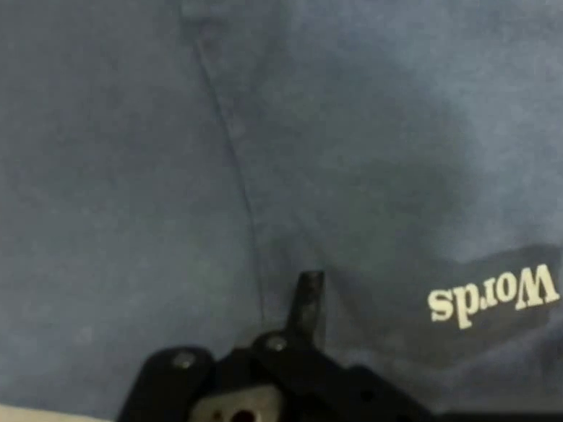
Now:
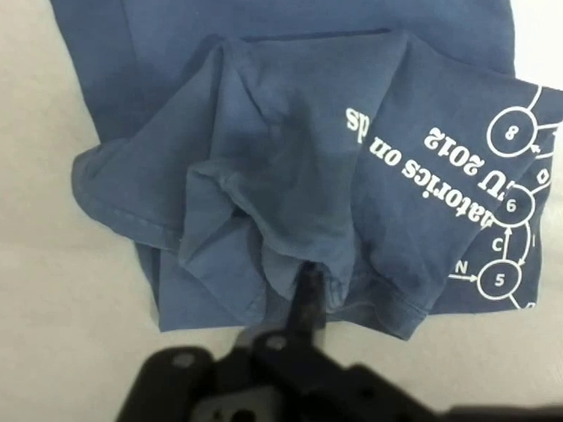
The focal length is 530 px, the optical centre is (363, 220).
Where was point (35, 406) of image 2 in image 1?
out of view
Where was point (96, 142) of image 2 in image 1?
out of view
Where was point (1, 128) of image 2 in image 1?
out of view
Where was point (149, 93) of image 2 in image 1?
out of view
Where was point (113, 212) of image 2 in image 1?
out of view
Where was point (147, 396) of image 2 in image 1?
on the gripper
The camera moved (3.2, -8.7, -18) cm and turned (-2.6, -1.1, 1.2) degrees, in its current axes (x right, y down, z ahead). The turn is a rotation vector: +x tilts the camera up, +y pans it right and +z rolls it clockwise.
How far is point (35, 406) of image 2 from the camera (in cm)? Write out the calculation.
In image 1: out of view, so can't triangulate
Depth ≈ 34.3 cm
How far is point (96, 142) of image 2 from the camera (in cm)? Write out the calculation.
In image 1: out of view, so can't triangulate
Depth ≈ 29.7 cm
